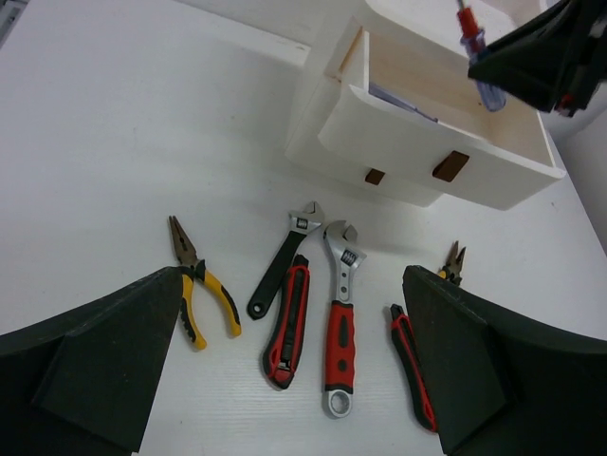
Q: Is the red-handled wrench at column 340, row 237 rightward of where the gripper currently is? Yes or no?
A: Yes.
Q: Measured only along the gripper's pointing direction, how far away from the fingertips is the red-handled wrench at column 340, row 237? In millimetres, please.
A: ~235 millimetres.
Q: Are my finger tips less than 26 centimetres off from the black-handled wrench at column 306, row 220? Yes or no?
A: No.
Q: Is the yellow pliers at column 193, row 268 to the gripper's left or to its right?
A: Left.
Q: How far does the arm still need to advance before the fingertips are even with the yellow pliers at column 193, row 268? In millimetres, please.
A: ~152 millimetres.
